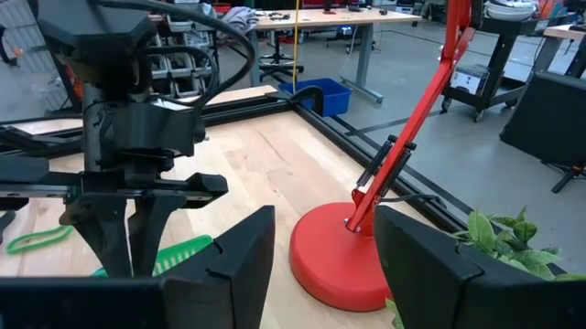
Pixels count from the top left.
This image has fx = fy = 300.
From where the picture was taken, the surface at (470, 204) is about 168.9 cm away.
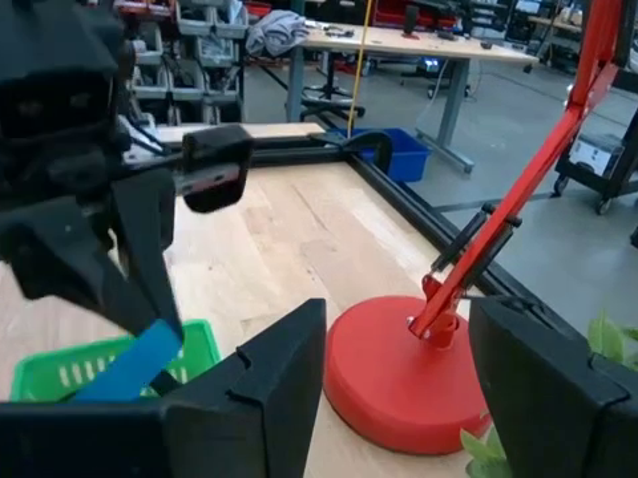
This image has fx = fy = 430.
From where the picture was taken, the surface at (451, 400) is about 30.7 cm away.
